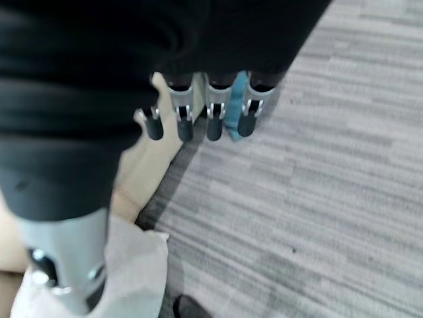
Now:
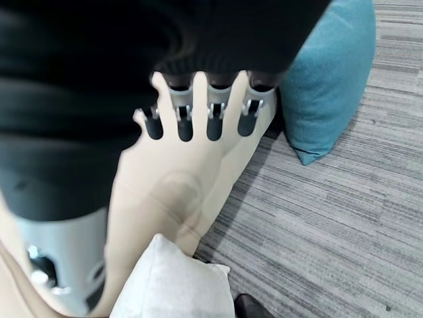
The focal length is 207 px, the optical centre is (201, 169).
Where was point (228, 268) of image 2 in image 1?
[167, 235]
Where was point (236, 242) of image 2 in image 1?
[175, 212]
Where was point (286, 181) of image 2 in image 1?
[219, 156]
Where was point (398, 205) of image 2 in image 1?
[304, 169]
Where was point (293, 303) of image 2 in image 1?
[221, 256]
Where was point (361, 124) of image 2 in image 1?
[282, 104]
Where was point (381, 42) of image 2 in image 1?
hidden
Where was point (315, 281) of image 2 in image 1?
[238, 236]
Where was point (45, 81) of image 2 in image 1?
on the gripper
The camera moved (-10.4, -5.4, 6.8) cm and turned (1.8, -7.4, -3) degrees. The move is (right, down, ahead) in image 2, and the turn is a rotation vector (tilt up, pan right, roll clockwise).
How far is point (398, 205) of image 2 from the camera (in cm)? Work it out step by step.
Same point in image 1: (304, 169)
Lens distortion: small
Corrected for the turn = (304, 169) rotated by (-1.8, 7.4, 3) degrees = (340, 182)
Disparity in x = 340 - 398 = -58 px
Pixels from centre = 340 - 201 = 139 px
Depth = (focal length · move right - pixels from centre · move ahead) / disparity = (207 · (-10.4) - 139 · 6.8) / (-58) = (-2152.8 - 945.2) / (-58) = -3098 / (-58) = 53.4 cm
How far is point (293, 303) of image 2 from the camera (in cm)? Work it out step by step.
Same point in image 1: (221, 256)
Lens distortion: small
Corrected for the turn = (221, 256) rotated by (-1.8, 7.4, 3) degrees = (244, 267)
Disparity in x = 244 - 293 = -49 px
Pixels from centre = 244 - 201 = 43 px
Depth = (focal length · move right - pixels from centre · move ahead) / disparity = (207 · (-10.4) - 43 · 6.8) / (-49) = (-2152.8 - 292.4) / (-49) = -2445.2 / (-49) = 49.9 cm
